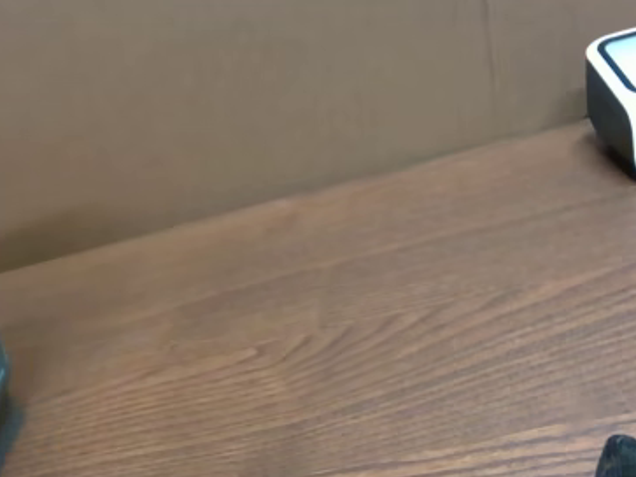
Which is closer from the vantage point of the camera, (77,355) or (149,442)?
(149,442)

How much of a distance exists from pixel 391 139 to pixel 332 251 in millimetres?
176

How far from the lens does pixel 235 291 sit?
481mm

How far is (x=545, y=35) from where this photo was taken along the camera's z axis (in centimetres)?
57.1

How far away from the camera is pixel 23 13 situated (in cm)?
56.0

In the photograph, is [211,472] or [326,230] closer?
[211,472]

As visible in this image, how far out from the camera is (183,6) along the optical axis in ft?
1.830

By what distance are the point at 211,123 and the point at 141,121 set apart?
0.250 feet

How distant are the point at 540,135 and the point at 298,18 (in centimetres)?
27.0

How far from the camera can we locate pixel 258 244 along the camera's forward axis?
0.551 metres

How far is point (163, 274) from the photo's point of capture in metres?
0.547

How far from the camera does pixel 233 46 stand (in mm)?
574

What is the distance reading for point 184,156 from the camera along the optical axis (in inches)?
24.55

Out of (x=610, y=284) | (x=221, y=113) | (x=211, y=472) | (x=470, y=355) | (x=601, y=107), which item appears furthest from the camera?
(x=221, y=113)

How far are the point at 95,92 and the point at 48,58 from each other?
5.6cm

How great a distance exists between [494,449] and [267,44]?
438 mm

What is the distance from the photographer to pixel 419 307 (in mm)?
400

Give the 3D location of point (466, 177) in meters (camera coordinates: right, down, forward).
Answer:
(0.141, -0.057, 0.556)

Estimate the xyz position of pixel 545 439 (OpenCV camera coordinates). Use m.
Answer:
(0.112, 0.099, 0.281)

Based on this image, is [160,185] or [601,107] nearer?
[601,107]

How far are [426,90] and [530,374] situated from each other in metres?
0.353

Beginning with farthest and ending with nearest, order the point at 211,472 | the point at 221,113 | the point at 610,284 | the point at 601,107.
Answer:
1. the point at 221,113
2. the point at 601,107
3. the point at 610,284
4. the point at 211,472

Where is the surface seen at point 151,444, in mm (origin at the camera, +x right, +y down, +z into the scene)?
(-104, 129, 345)
